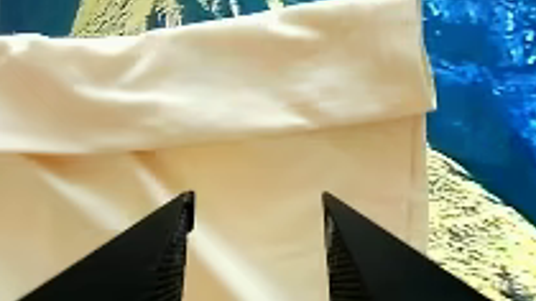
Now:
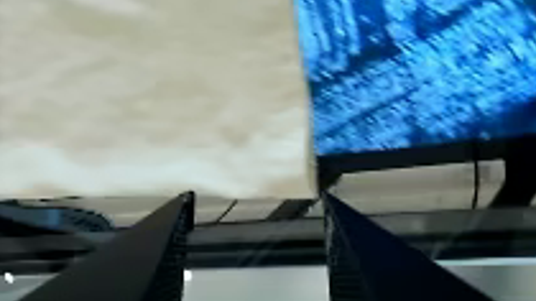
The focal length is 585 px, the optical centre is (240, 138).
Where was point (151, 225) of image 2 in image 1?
on the gripper
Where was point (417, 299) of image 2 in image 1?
on the gripper
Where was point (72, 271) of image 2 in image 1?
on the gripper
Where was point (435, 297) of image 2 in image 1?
on the gripper
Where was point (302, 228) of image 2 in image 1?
out of view
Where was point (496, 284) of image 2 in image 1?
out of view
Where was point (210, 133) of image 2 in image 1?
out of view
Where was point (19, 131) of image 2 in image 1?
out of view
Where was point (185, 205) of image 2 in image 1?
on the gripper
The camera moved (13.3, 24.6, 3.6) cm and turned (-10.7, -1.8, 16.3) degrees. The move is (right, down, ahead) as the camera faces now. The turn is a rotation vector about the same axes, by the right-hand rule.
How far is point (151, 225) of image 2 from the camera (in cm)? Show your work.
Same point in image 1: it moves with the camera, so can't triangulate
Depth by eye ≈ 13.9 cm
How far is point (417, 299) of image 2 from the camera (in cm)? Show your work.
Same point in image 1: it moves with the camera, so can't triangulate
Depth by eye ≈ 10.5 cm
